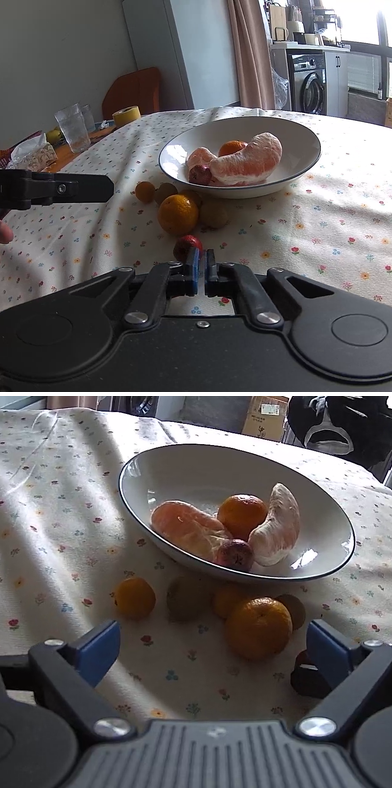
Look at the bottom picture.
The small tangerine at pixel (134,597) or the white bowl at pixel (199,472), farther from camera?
the white bowl
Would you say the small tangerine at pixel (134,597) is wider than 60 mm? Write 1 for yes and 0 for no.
0
